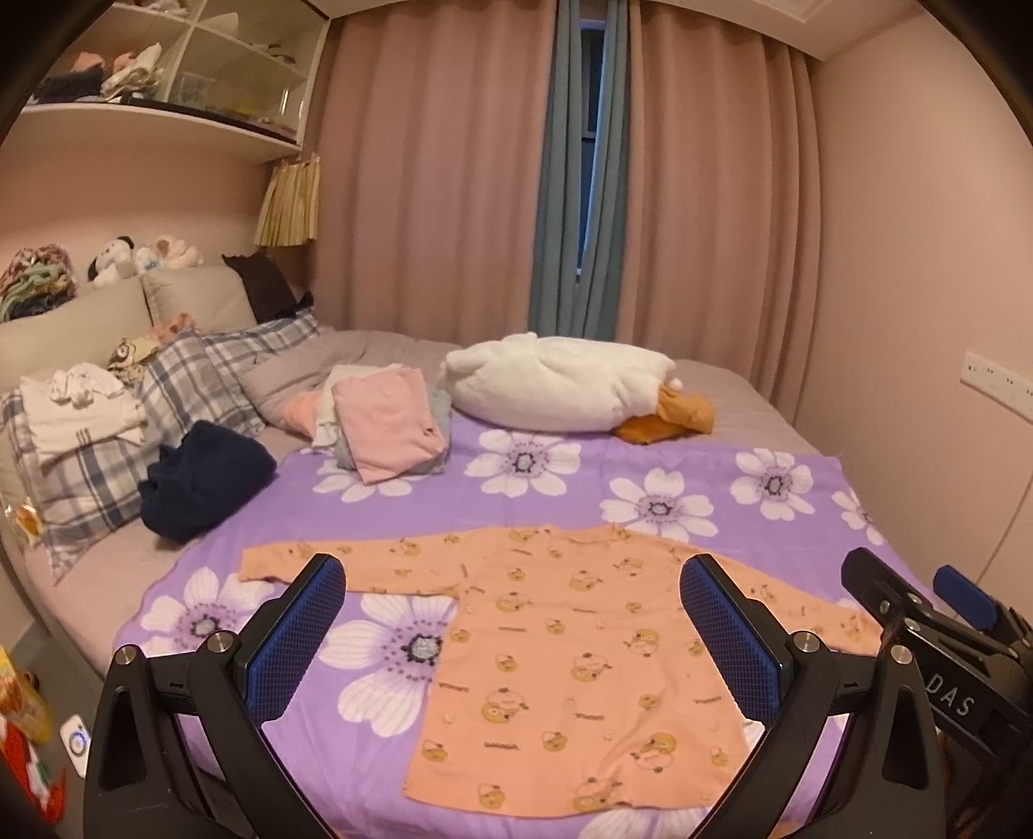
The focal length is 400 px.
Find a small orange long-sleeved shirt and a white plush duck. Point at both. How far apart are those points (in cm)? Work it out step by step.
Small orange long-sleeved shirt: at (567, 652), depth: about 42.7 cm
White plush duck: at (561, 380), depth: about 82.1 cm
Difference in the image plane: about 38.1 cm
Depth difference = 82.1 - 42.7 = 39.4 cm
Total distance = sqrt(difference in the image plane^2 + depth difference^2) = sqrt(38.1^2 + 39.4^2) = 54.8 cm
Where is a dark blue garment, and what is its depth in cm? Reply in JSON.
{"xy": [201, 478], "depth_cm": 56.1}
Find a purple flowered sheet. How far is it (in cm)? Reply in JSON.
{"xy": [567, 478], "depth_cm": 81.9}
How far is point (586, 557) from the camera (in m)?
0.596
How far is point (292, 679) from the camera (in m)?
0.074
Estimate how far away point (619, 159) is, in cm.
120.8
